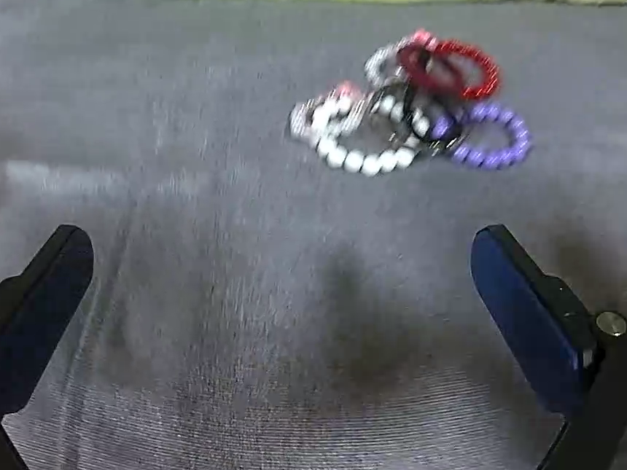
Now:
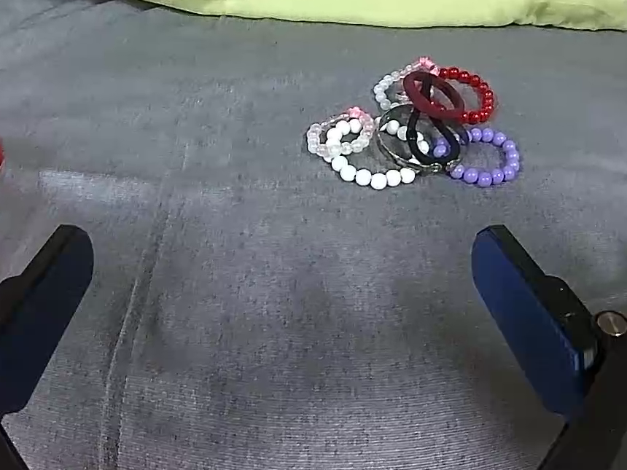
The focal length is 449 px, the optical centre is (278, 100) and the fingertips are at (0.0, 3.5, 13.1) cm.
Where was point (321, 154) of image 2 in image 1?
[306, 137]
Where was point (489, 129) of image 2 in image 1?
[494, 105]
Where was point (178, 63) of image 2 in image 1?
[155, 46]
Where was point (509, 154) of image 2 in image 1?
[517, 132]
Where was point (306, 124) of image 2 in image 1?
[291, 105]
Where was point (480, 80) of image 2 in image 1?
[482, 54]
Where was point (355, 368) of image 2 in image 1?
[345, 383]
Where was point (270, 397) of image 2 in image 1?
[246, 417]
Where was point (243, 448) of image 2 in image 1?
out of view
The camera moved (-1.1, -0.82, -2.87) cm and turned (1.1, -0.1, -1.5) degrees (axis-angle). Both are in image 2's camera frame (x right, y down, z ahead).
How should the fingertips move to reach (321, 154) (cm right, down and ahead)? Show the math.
Same point in image 1: (306, 137)
Lens distortion: small
Corrected for the turn = (306, 137) rotated by (-1.1, 0.1, 1.5) degrees = (306, 146)
Parallax in x = 306 - 321 = -15 px
Pixels from centre = 306 - 278 = 28 px
Depth = (focal length * move right - pixels from centre * move ahead) / parallax = (449 * (-1.1) - 28 * (-2.87)) / (-15) = (-493.9 - (-80.36)) / (-15) = -413.54 / (-15) = 27.6 cm
Right of the camera = (x - centre x) * depth / focal length = (321 - 278) * 27.6 / 449 = 2.6 cm
Down from the camera = (y - centre y) * depth / focal length = (154 - 100) * 27.6 / 449 = 3.3 cm
From the fingertips = (right, down, depth) - fingertips = (2.6, 3.3, 27.6) - (0.0, 3.5, 13.1) = (2.6, -0.2, 14.5) cm
Between the fingers? no
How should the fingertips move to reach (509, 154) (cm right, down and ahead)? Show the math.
Same point in image 1: (517, 132)
Lens distortion: too large to triangulate
Depth by eye: about 27.1 cm
Right of the camera: about 15.4 cm
Down from the camera: about 3.6 cm
From the fingertips = (right, down, depth) - fingertips = (15.4, 3.6, 27.1) - (0.0, 3.5, 13.1) = (15.4, 0.1, 14.0) cm
Between the fingers? no
